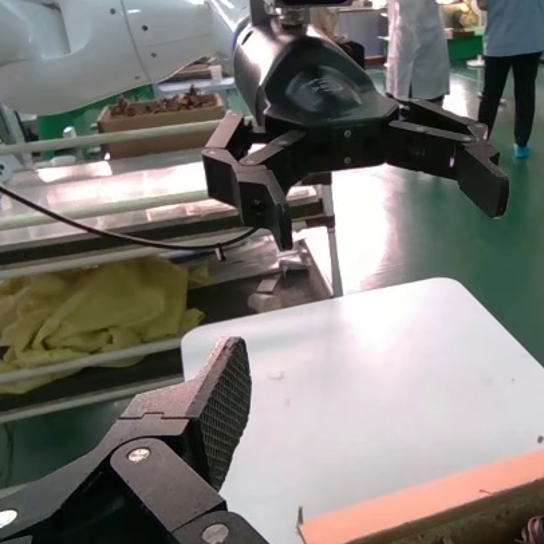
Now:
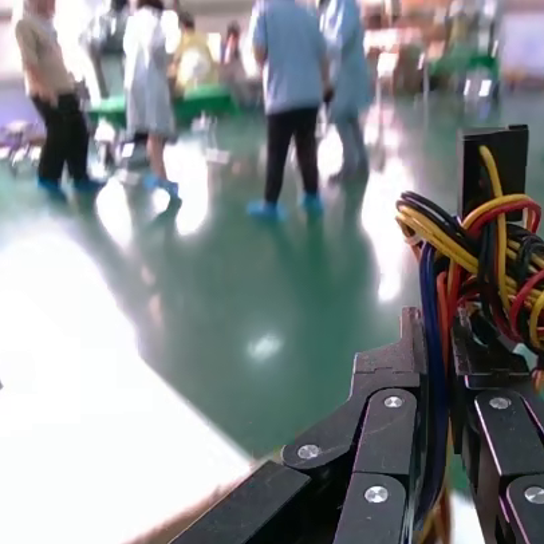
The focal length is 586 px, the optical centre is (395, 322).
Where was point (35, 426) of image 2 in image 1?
[399, 327]
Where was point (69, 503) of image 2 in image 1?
[437, 398]
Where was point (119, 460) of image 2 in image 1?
[473, 372]
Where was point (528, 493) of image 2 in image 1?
on the gripper
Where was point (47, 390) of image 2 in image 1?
[404, 299]
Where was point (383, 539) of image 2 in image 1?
on the gripper
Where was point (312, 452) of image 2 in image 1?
on the gripper
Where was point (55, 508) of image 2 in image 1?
[427, 399]
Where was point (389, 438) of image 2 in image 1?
on the gripper
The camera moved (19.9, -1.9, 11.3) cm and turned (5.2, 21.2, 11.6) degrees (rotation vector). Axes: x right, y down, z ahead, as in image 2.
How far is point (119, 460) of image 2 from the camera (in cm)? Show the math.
In image 1: (473, 372)
Lens distortion: small
Corrected for the turn = (473, 372) rotated by (-5.2, -21.2, -11.6) degrees = (269, 433)
Shift in x = 269 − 119 = 150 px
Pixels from centre = 269 − 395 = -126 px
Depth = (focal length × move right − pixels from centre × move ahead) ÷ shift = (586 × 19.9 − (-126) × 11.3) ÷ 150 = (11661.4 − (-1423.8)) ÷ 150 = 13085.2 ÷ 150 = 87.2 cm
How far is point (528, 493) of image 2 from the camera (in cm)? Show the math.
In image 1: it moves with the camera, so can't triangulate
Depth ≈ 9.1 cm
